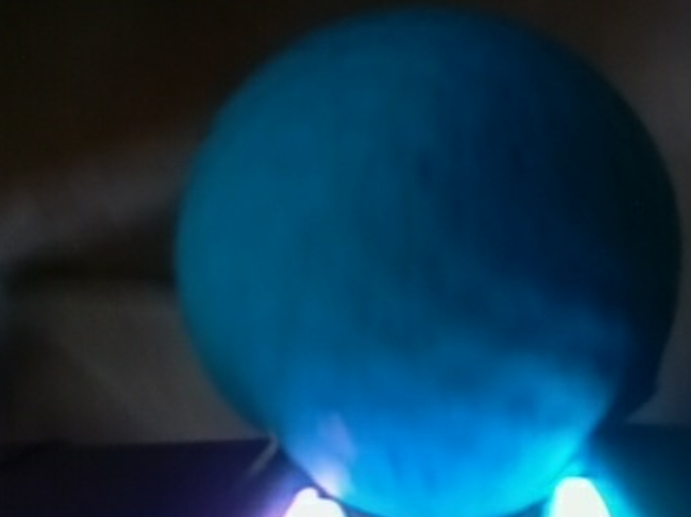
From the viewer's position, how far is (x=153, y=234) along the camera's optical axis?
0.378 ft

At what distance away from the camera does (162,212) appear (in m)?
0.113

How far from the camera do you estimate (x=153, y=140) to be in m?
0.109

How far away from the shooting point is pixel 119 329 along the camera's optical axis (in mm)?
122

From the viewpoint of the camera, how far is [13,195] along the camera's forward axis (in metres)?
0.117

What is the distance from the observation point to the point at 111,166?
112mm

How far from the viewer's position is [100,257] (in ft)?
0.391

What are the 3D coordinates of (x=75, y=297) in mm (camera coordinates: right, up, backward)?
(-46, -7, -124)

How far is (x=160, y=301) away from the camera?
0.386ft

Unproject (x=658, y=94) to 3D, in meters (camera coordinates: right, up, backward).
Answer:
(0.041, 0.022, -0.088)

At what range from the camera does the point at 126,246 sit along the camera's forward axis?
117 millimetres
